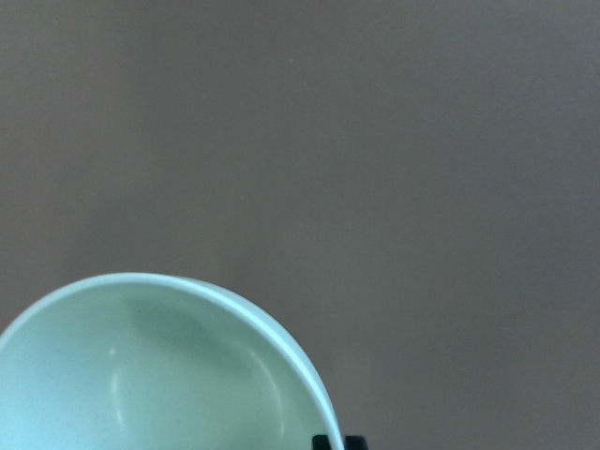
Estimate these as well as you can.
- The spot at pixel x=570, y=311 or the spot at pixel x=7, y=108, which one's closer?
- The spot at pixel x=570, y=311.
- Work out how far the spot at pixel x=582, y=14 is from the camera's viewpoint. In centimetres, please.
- Roughly 16.5 cm.
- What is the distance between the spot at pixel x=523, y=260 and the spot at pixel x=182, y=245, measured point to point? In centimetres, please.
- Roughly 15.7 cm.
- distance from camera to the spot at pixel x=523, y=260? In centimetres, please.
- Roughly 17.8 cm.
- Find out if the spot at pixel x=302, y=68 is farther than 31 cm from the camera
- Nope.
